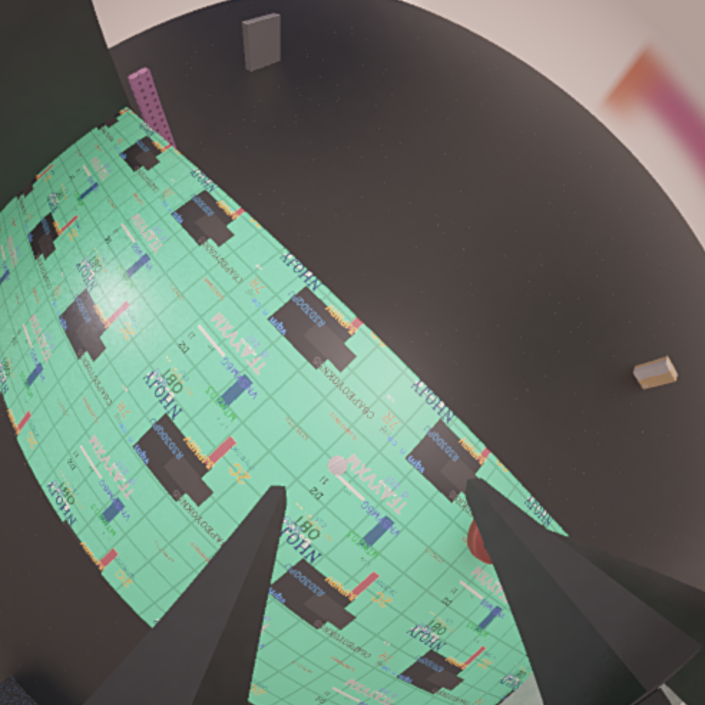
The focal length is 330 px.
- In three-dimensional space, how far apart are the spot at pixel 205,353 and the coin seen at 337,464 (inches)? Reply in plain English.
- I'd say 8.5 inches.
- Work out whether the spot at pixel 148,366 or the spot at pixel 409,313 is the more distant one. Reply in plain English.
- The spot at pixel 409,313.
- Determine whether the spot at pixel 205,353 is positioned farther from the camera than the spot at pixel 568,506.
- nope
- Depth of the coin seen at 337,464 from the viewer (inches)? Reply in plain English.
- Depth: 14.9 inches.
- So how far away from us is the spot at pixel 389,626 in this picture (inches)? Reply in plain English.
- The spot at pixel 389,626 sits about 13.1 inches away.
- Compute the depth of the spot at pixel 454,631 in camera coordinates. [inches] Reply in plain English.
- It's roughly 13.3 inches from the lens.
